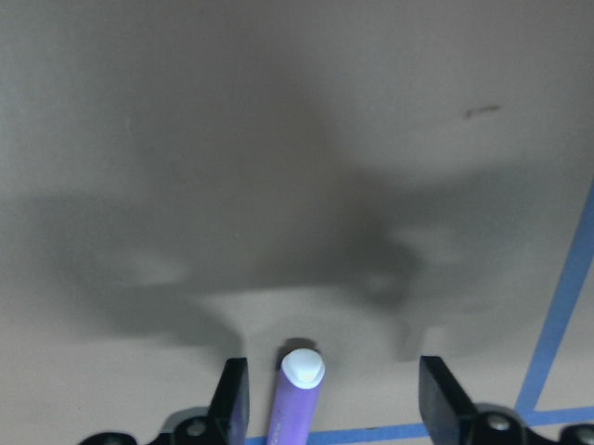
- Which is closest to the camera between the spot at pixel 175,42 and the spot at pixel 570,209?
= spot at pixel 175,42
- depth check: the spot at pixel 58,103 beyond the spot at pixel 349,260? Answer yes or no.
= No
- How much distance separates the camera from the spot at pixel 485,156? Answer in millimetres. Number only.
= 126
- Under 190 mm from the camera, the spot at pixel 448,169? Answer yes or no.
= Yes
